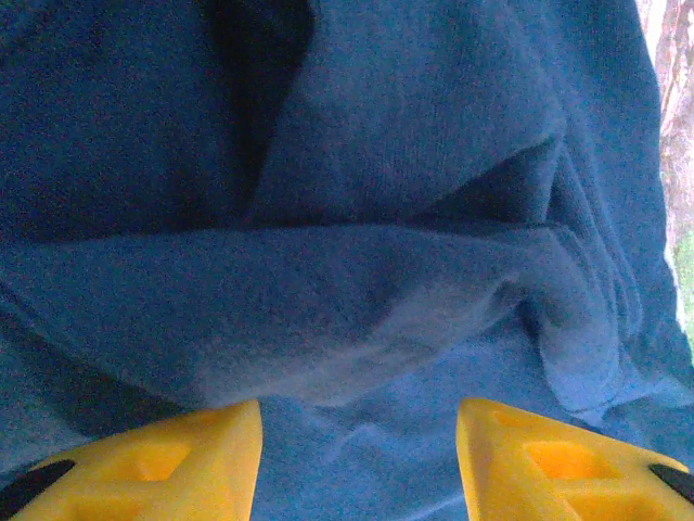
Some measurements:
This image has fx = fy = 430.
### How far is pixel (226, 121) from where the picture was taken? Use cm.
Around 8.0 centimeters.

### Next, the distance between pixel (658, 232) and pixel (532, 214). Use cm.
It comes to 12.3 centimeters.

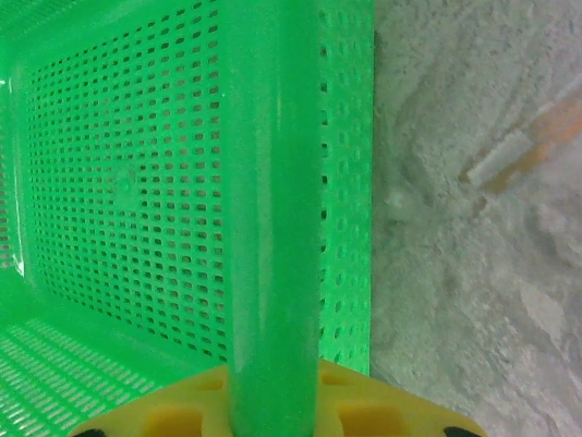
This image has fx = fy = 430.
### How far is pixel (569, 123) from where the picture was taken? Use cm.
Around 11.7 centimeters.

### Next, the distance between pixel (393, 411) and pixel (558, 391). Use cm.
It comes to 8.1 centimeters.

